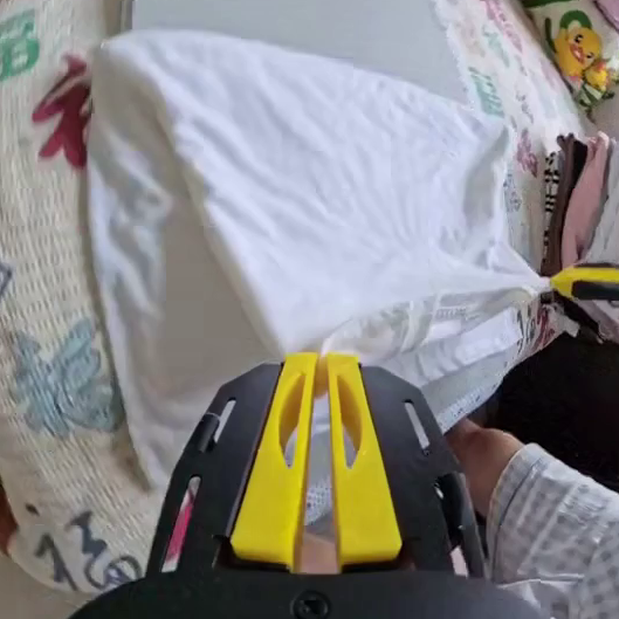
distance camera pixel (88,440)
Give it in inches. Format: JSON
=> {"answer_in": 7.3}
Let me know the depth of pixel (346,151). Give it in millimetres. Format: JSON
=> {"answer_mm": 290}
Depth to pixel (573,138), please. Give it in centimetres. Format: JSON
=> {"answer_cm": 52.8}
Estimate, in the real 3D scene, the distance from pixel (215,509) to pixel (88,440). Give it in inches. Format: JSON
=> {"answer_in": 7.3}
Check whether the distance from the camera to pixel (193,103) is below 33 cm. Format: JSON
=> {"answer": true}
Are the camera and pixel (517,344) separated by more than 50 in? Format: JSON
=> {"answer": false}
